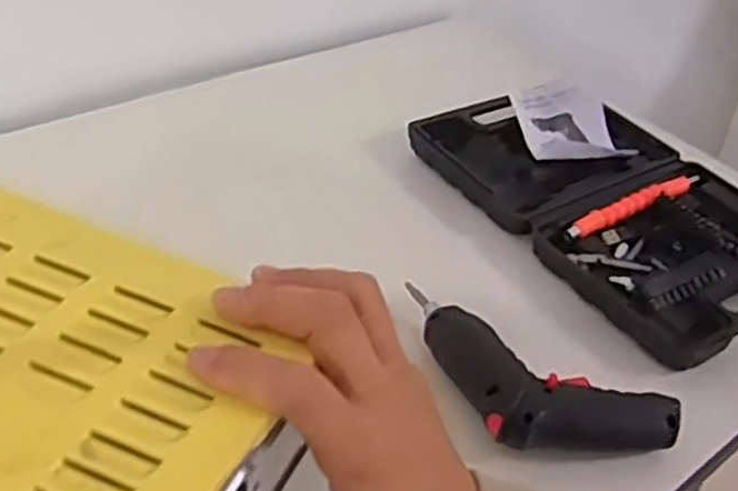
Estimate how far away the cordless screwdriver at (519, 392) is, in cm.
54.1
